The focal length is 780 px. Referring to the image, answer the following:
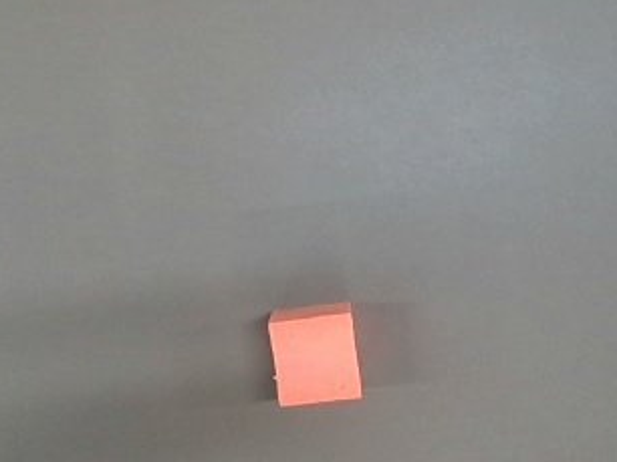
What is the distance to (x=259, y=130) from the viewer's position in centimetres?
60.1

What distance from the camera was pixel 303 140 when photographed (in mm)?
600

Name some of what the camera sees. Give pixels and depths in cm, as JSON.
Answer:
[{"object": "orange block", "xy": [315, 354], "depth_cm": 54.9}]

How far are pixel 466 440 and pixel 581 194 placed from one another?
8.30 inches

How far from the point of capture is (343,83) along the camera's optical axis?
0.596 meters

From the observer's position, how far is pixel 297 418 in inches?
24.21

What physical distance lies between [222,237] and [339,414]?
16.7 cm

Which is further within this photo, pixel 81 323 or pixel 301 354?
pixel 81 323

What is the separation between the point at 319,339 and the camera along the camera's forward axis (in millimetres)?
549

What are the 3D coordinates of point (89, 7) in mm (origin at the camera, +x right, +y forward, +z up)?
(-168, 599, 172)

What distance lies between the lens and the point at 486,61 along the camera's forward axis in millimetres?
591

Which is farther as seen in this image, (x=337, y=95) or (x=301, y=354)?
(x=337, y=95)

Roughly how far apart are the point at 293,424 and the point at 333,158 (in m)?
0.211

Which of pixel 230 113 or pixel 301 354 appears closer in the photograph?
pixel 301 354

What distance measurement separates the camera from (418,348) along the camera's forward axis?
1.994 feet

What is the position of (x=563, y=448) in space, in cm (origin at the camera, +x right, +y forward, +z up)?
(20.0, 60.8, -17.1)

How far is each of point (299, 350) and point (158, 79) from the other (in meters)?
0.233

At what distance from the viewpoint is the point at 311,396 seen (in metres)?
0.552
